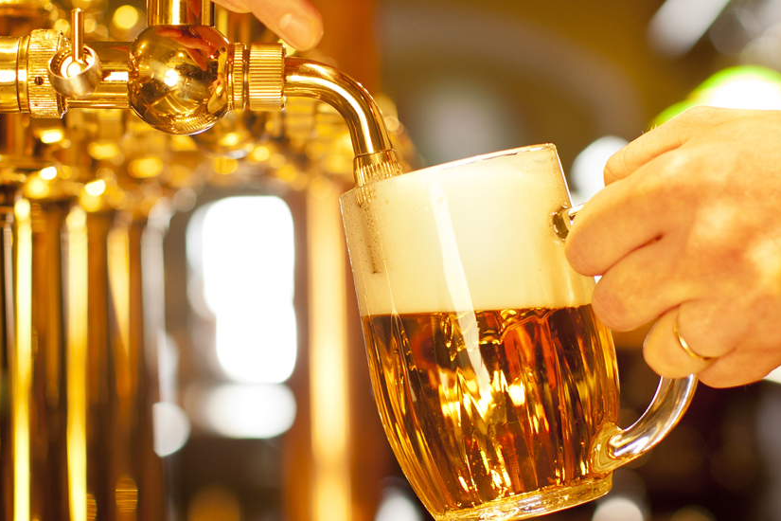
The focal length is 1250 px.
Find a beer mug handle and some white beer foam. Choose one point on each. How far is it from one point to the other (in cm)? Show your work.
Beer mug handle: at (655, 410), depth ≈ 56.9 cm
White beer foam: at (464, 237), depth ≈ 52.5 cm
Difference in the image plane ≈ 12.0 cm
Depth difference = 56.9 − 52.5 = 4.4 cm
Straight-line distance = √(difference in the image plane² + depth difference²) = √(12.0² + 4.4²) = 12.8 cm
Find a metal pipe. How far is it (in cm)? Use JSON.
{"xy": [351, 116], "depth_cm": 51.7}
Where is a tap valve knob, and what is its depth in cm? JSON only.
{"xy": [3, 73], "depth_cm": 48.9}
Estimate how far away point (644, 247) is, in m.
0.540
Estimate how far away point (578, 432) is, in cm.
54.0
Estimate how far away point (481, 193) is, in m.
0.524
